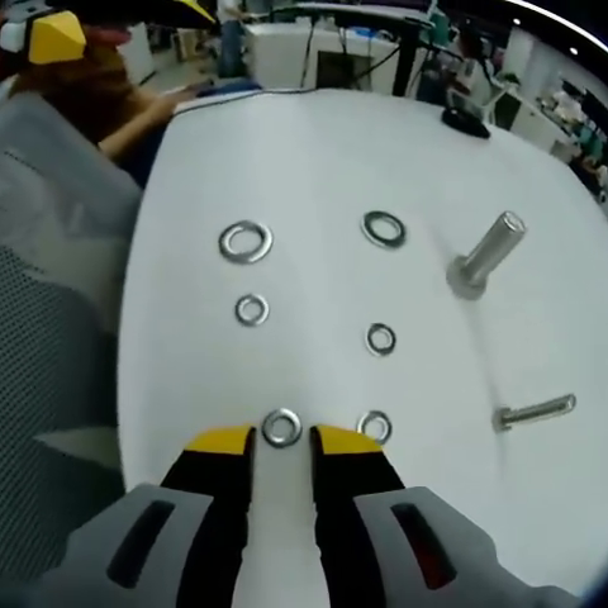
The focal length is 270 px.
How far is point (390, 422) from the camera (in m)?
0.122
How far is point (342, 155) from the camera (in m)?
0.225
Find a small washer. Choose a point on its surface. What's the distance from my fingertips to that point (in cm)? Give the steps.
Where the fingertips would meet: at (280, 432), depth ≈ 12.5 cm
Small washer: at (281, 428), depth ≈ 12.4 cm
Ahead = object depth - fingertip depth = 12.4 - 12.5 = -0.1 cm
Right of the fingertips ≈ 0.1 cm
Down from the fingertips ≈ -0.2 cm
Total distance = sqrt(ahead^2 + right^2 + down^2) = sqrt((-0.1)^2 + 0.1^2 + (-0.2)^2) = 0.2 cm
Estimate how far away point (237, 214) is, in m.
0.188
